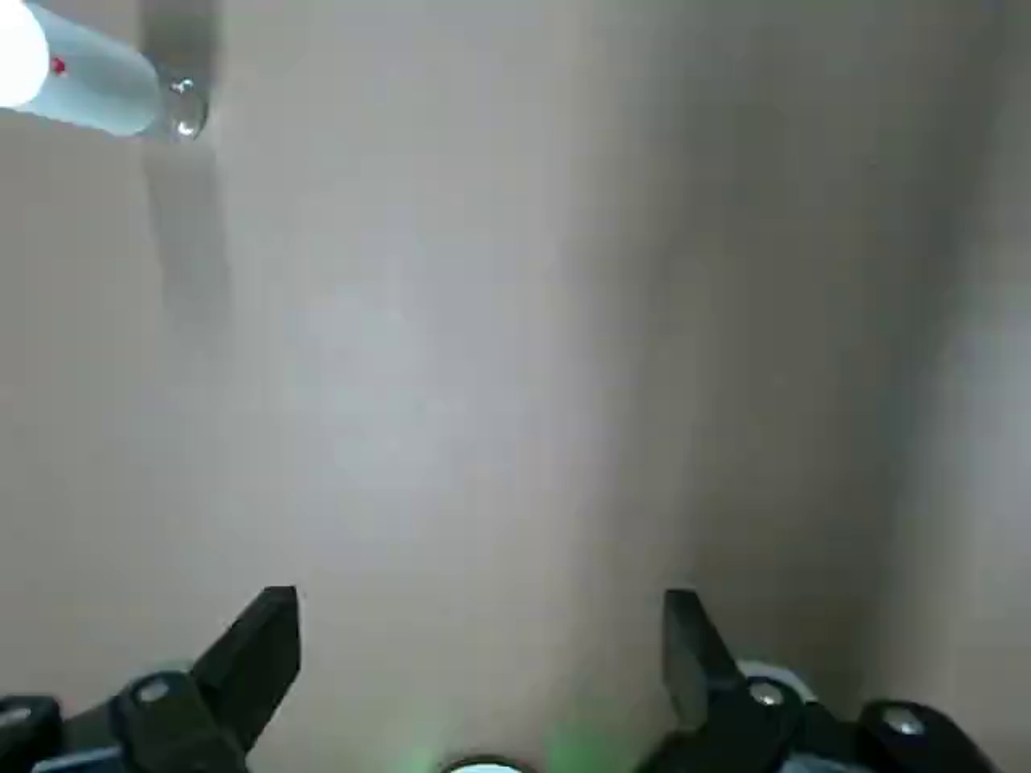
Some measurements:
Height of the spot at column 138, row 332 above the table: 0.0 centimeters
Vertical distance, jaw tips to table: 41.8 centimeters
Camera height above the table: 55.5 centimeters
